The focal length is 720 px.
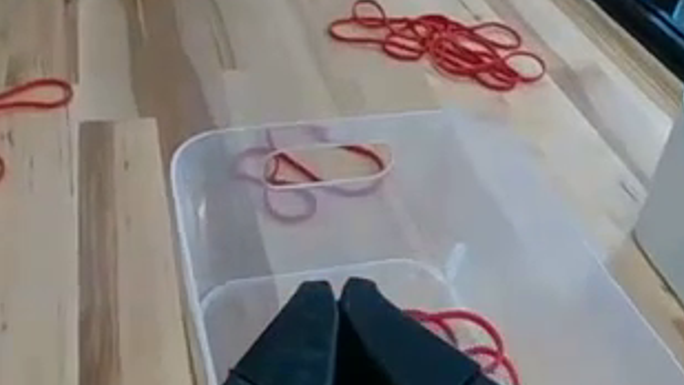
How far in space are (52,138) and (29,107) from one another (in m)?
0.033

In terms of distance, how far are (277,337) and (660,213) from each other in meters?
0.326

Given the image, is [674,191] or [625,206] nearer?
[674,191]

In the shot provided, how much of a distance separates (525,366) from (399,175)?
0.128 m

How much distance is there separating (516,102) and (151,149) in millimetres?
234

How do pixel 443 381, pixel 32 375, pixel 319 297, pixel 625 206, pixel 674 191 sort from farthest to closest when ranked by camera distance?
pixel 625 206, pixel 674 191, pixel 32 375, pixel 319 297, pixel 443 381

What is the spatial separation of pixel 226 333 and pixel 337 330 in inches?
9.01

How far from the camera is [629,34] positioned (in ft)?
1.856

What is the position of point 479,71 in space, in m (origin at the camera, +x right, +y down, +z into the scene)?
(0.090, -0.081, 0.493)

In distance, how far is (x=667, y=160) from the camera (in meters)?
0.357

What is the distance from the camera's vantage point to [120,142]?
0.389 meters

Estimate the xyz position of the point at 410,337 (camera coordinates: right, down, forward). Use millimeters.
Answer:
(8, 16, 83)

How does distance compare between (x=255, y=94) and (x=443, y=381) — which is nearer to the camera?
(x=443, y=381)

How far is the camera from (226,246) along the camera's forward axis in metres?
0.343

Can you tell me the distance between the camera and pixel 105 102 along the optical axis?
41.5 cm

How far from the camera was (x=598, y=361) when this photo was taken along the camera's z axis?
12.76 inches

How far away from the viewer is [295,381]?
7.0 centimetres

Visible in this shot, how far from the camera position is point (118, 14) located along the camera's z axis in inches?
19.47

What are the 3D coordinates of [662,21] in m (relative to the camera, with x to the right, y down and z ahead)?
(0.237, -0.128, 0.557)

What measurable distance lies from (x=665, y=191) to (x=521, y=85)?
153mm

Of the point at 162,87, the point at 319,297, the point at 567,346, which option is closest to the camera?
the point at 319,297

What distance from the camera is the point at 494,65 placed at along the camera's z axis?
50.4 cm

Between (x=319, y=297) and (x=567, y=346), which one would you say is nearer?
(x=319, y=297)
